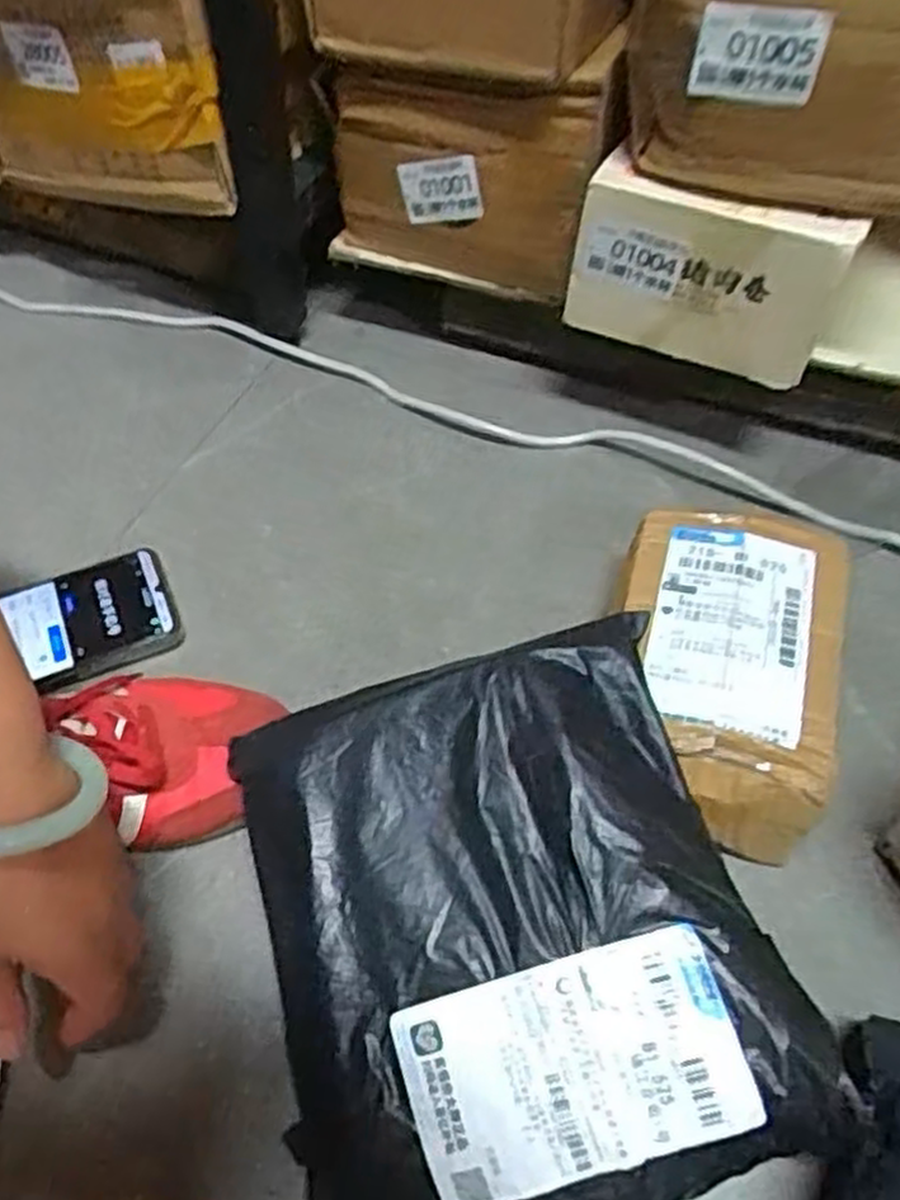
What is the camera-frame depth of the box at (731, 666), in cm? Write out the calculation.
Edge pixels: (759, 515), (733, 857)
Physical size parallel to the image plane ~ 18.7 cm
Apparent size = sqrt((759 - 733)**2 + (857 - 515)**2) = 343 px
Focal length ~ 890 px
Depth = focal length * physical size / apparent size = 890 * 18.7 / 343 = 48.5 cm
